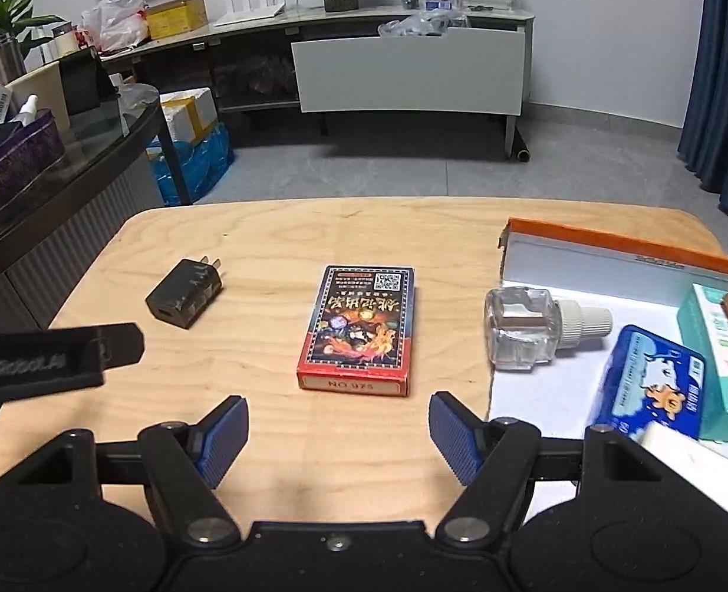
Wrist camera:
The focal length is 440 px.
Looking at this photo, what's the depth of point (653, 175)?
Depth: 47.0 inches.

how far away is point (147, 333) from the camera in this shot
Approximately 10.9 inches.

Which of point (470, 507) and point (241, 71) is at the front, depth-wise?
The closer one is point (470, 507).

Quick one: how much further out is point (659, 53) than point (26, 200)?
Around 32.0 inches deeper.

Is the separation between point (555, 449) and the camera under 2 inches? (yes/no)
no

